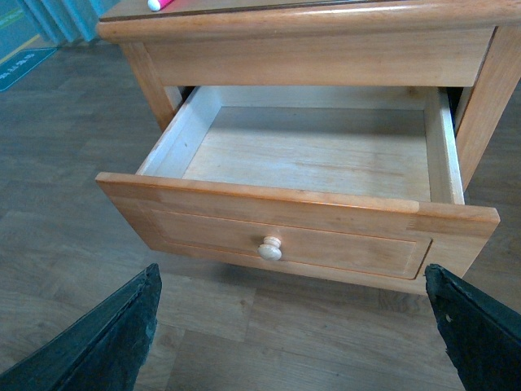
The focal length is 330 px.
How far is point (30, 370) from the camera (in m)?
0.062
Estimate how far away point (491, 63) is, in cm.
30.9
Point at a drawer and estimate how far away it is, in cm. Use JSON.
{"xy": [344, 173], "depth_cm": 43.1}
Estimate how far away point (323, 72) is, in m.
0.362
